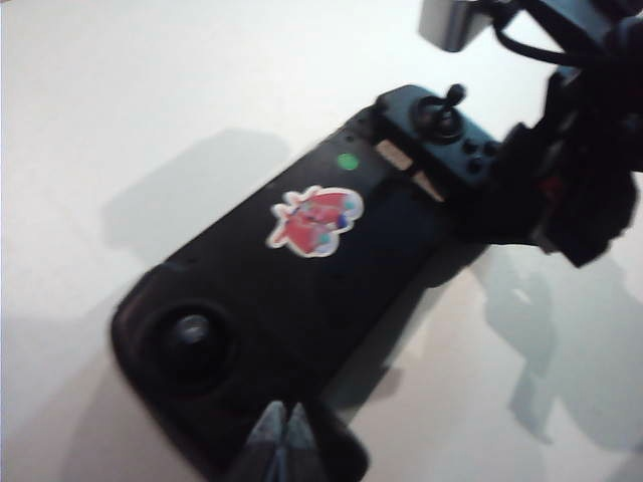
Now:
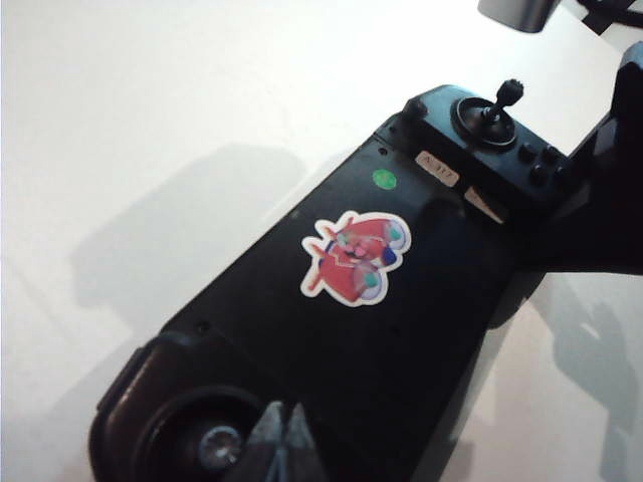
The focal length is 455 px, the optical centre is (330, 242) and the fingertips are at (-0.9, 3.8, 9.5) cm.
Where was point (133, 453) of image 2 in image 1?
[140, 332]
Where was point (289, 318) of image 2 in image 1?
[257, 262]
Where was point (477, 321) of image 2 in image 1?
[405, 276]
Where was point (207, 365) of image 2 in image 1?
[193, 285]
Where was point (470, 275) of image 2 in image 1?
[407, 240]
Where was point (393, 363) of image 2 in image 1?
[333, 299]
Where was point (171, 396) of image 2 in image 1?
[167, 302]
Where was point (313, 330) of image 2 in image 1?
[274, 271]
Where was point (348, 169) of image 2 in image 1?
[318, 152]
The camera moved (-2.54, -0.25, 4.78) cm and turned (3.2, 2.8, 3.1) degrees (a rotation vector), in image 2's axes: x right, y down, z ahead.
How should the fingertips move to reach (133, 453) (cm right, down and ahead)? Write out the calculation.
Match in image 1: (140, 332)
Lens distortion: small
With the camera's turn undone = (140, 332) rotated by (-3.2, -2.8, -3.1) degrees = (117, 372)
Shift in y = 372 - 453 = -81 px
Pixels from centre = 372 - 242 = 130 px
Depth = (focal length * move down - pixels from centre * move ahead) / shift = (455 * (-0.25) - 130 * 4.78) / (-81) = (-113.75 - 621.4) / (-81) = -735.15 / (-81) = 9.1 cm
Right of the camera = (x - centre x) * depth / focal length = (133 - 330) * 9.1 / 455 = -3.9 cm
Down from the camera = (y - centre y) * depth / focal length = (453 - 242) * 9.1 / 455 = 4.2 cm
From the fingertips = (right, down, depth) - fingertips = (-3.9, 4.2, 9.1) - (-0.9, 3.8, 9.5) = (-3.0, 0.4, -0.4) cm
Would the fingertips close on that exact spot? maybe
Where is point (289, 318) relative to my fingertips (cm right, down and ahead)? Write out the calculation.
Match in image 1: (257, 262)
Lens distortion: small
With the camera's turn undone = (257, 262) rotated by (-3.2, -2.8, -3.1) degrees = (236, 292)
Shift in x = 236 - 289 = -53 px
Pixels from centre = 236 - 330 = -94 px
Depth = (focal length * move right - pixels from centre * move ahead) / shift = (455 * (-2.54) - (-94) * 4.78) / (-53) = (-1155.7 - (-449.32)) / (-53) = -706.38 / (-53) = 13.3 cm
Right of the camera = (x - centre x) * depth / focal length = (289 - 330) * 13.3 / 455 = -1.2 cm
Down from the camera = (y - centre y) * depth / focal length = (318 - 242) * 13.3 / 455 = 2.2 cm
From the fingertips = (right, down, depth) - fingertips = (-1.2, 2.2, 13.3) - (-0.9, 3.8, 9.5) = (-0.3, -1.6, 3.8) cm
Would the fingertips close on that exact spot? no
